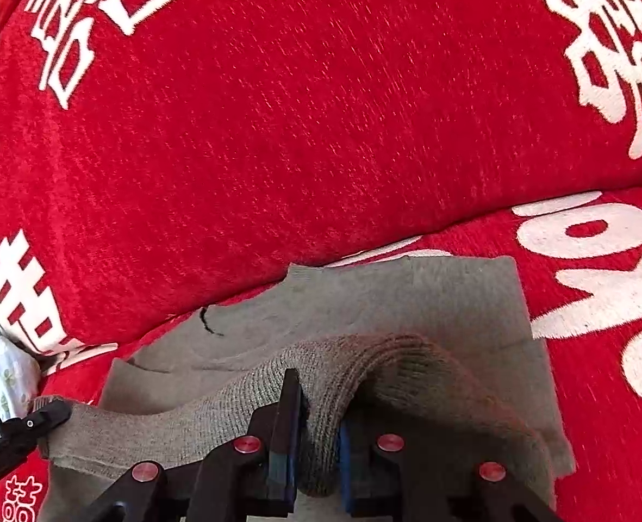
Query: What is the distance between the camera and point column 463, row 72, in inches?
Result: 7.2 in
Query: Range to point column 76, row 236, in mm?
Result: 309 mm
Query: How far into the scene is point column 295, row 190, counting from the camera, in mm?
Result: 248 mm
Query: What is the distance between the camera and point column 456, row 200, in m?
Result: 0.249 m
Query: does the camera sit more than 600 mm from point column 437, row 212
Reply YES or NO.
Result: NO
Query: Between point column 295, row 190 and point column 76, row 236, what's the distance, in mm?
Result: 267 mm
